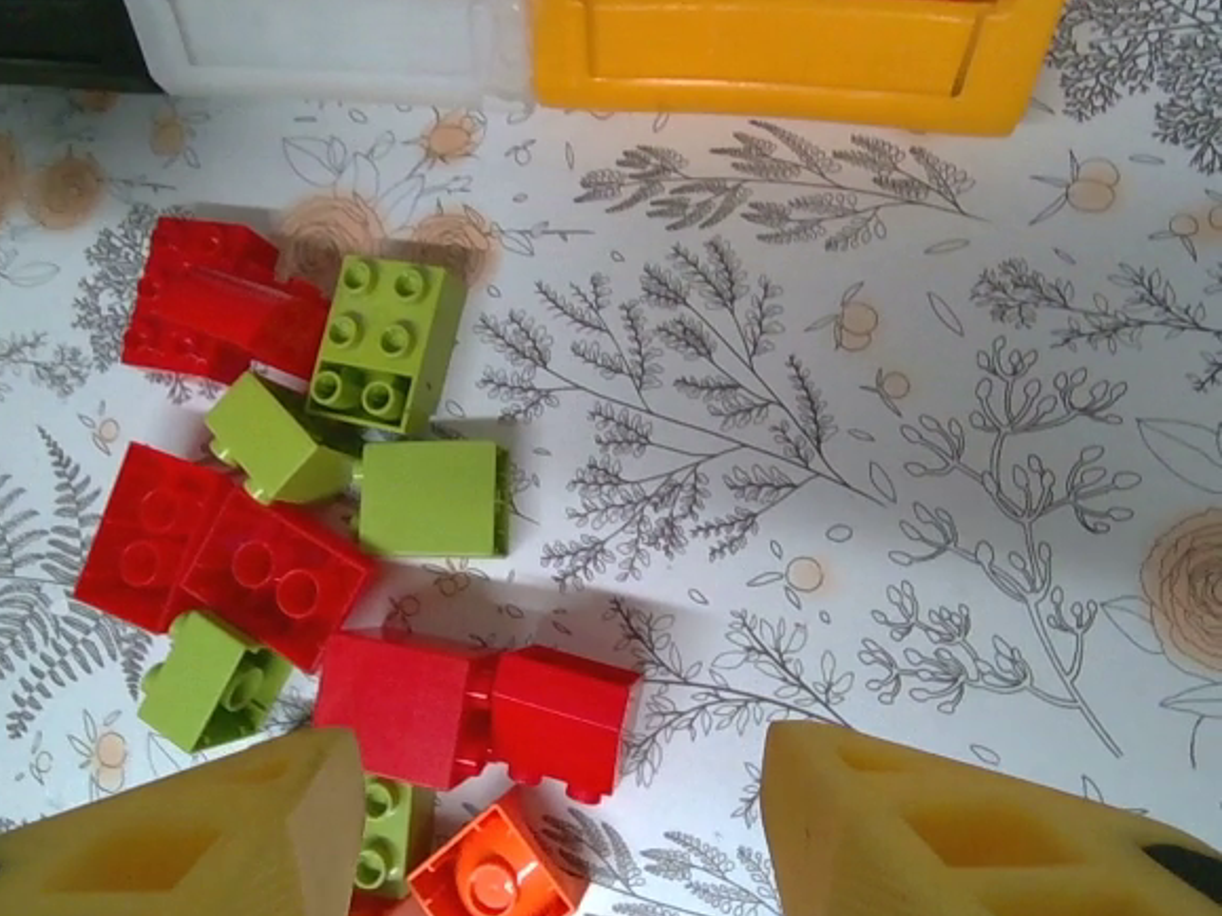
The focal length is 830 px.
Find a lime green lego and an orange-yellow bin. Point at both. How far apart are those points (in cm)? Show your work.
Lime green lego: pixel (216, 687), depth ≈ 21.0 cm
Orange-yellow bin: pixel (623, 39), depth ≈ 20.4 cm
Offset in the image plane ≈ 19.3 cm
Depth offset = 21.0 - 20.4 = 0.6 cm
Total distance = √(offset in the image plane² + depth offset²) = √(19.3² + 0.6²) = 19.3 cm
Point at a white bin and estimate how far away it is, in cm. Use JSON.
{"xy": [442, 39], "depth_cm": 21.6}
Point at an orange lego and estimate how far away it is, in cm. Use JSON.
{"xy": [492, 891], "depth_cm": 20.2}
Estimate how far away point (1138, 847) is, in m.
0.062
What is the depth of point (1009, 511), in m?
0.204
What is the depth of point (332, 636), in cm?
20.5
